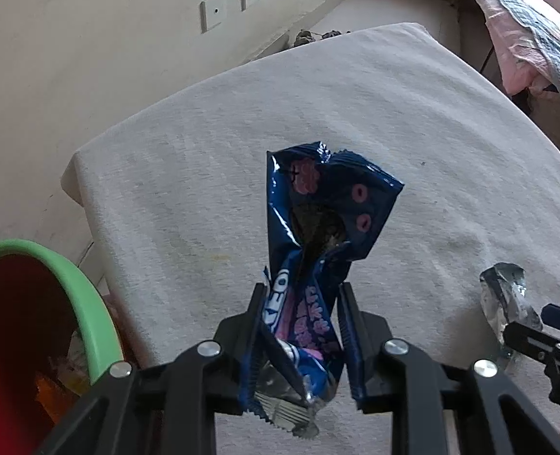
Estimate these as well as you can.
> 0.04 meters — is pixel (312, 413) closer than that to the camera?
no
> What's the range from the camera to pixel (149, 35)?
approximately 0.473 meters
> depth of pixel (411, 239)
approximately 0.224 meters
